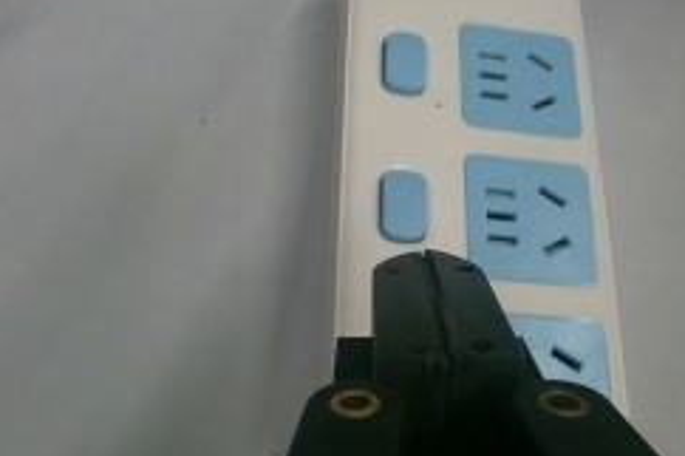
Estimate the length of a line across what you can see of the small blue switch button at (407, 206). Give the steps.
Real span ~ 1.1 cm
Edges: (380, 206), (426, 206)
Span in the image = 426 - 380 = 46 px
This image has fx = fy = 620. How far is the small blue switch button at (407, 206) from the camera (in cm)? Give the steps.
Depth = focal length * real span / span in the image = 620 * 1.1 / 46 = 14.8 cm
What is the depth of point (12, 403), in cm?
15.1
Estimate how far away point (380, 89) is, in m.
0.16
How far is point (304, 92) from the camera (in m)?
0.19
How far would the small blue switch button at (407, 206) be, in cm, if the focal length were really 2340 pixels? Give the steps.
Depth = focal length * real span / span in the image = 2340 * 1.1 / 46 = 56.0 cm
